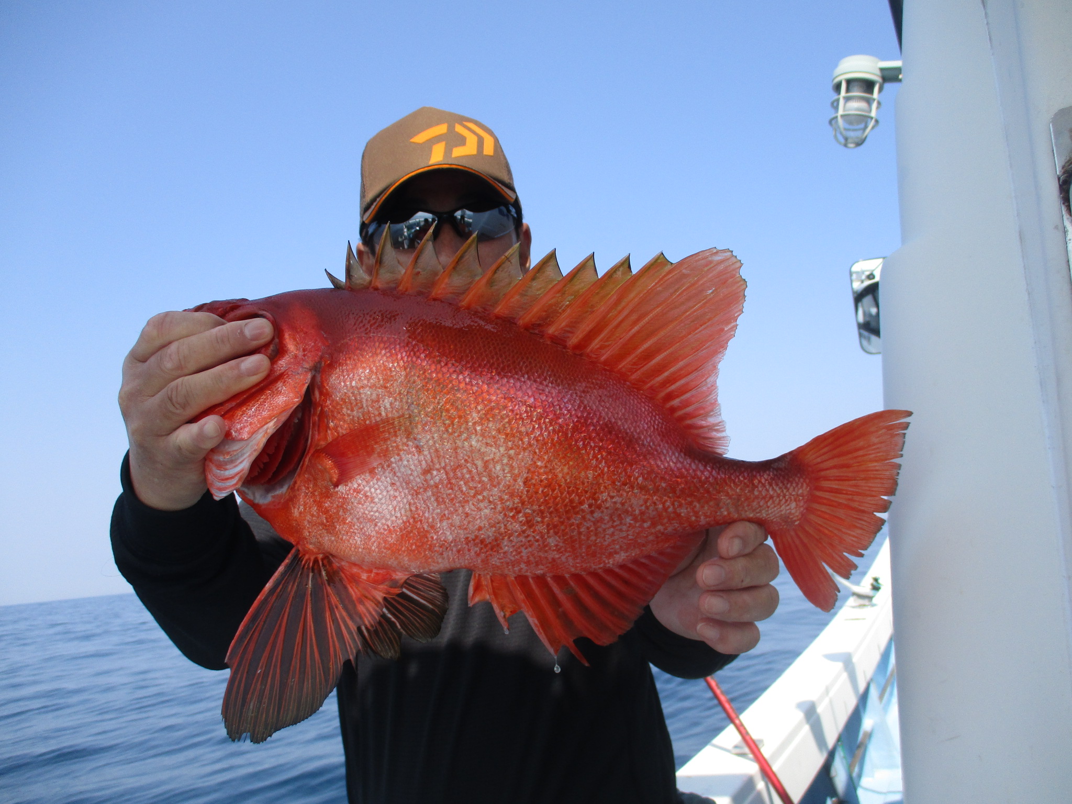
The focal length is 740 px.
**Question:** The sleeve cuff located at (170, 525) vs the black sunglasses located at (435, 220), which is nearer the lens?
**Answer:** The sleeve cuff.

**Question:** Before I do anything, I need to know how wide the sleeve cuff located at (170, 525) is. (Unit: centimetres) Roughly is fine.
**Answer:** Approx. 8 centimeters.

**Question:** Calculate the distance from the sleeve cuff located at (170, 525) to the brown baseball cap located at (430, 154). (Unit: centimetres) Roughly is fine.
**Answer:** Approx. 42 centimeters.

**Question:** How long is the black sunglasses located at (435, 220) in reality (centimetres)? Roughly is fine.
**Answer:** Approx. 16 centimeters.

